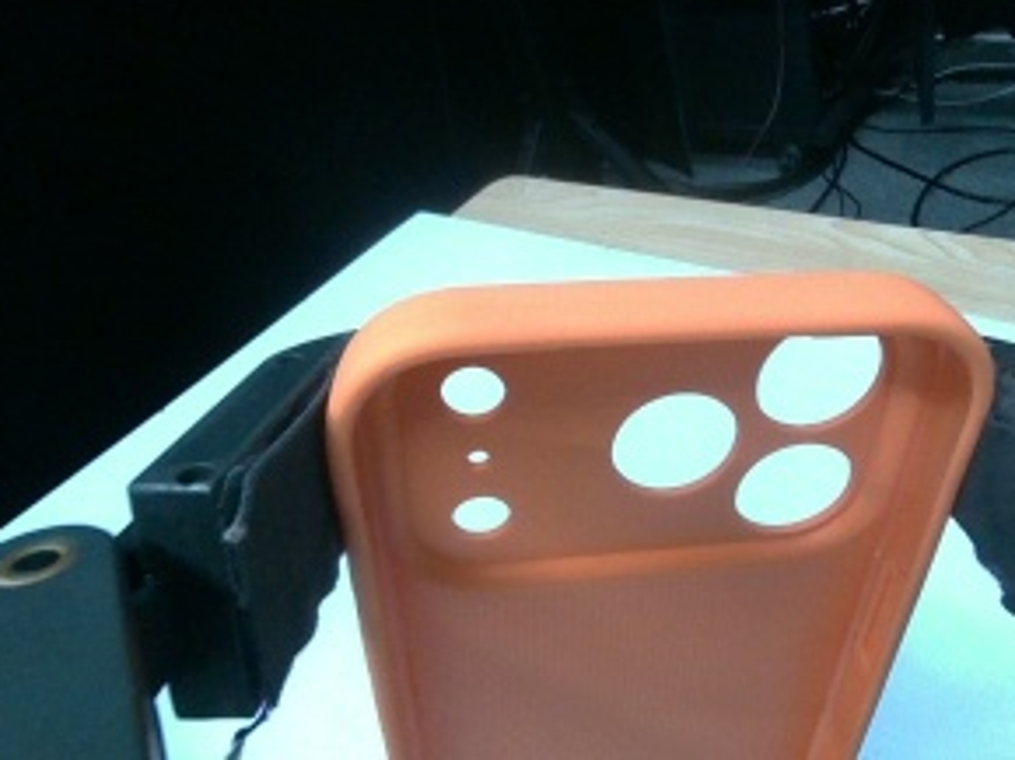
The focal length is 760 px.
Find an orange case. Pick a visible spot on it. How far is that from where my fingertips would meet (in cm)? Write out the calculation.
Where the fingertips would meet: pixel (636, 382), depth ≈ 11.2 cm
Orange case: pixel (624, 628), depth ≈ 10.0 cm
Forward = object depth - fingertip depth = 10.0 - 11.2 = -1.2 cm
Right of the fingertips ≈ -0.2 cm
Down from the fingertips ≈ 3.2 cm
Distance = √(forward² + right² + down²) = √((-1.2)² + (-0.2)² + 3.2²) = 3.4 cm
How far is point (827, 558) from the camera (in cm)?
9.7
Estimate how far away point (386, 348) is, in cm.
7.4
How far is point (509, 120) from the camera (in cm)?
154.6
